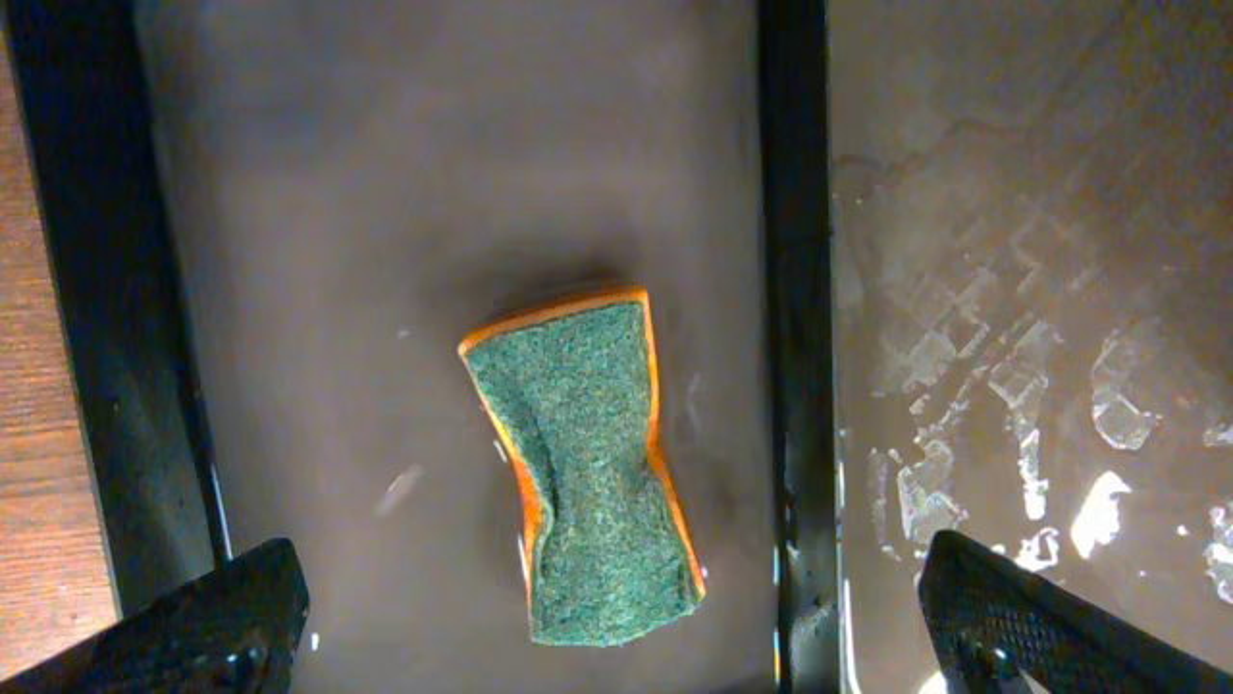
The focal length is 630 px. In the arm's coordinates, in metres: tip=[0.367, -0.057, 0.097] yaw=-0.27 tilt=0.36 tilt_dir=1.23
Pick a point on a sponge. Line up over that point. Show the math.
Sponge: pixel (559, 363)
Spot straight below the gripper: (607, 443)
Error right in the image: about -0.012 m
Error up in the image: about 0.022 m
Image right, in the arm's axes = (cos(yaw), sin(yaw)) = (cos(-0.27), sin(-0.27)) = (0.964, -0.267)
Image up, in the arm's axes = (-sin(yaw), cos(yaw)) = (0.267, 0.964)
Move = error right * image right + error up * image up = -0.012 * (0.964, -0.267) + 0.022 * (0.267, 0.964) = (-0.006, 0.024) m
New position = tip + move = (0.367, -0.057) + (-0.006, 0.024) = (0.361, -0.033) m
Length of the move = sqrt((-0.006)^2 + 0.024^2) = 0.025 m
Lined up before moving (within 0.02 m)? 0.025 >= 0.02, so no
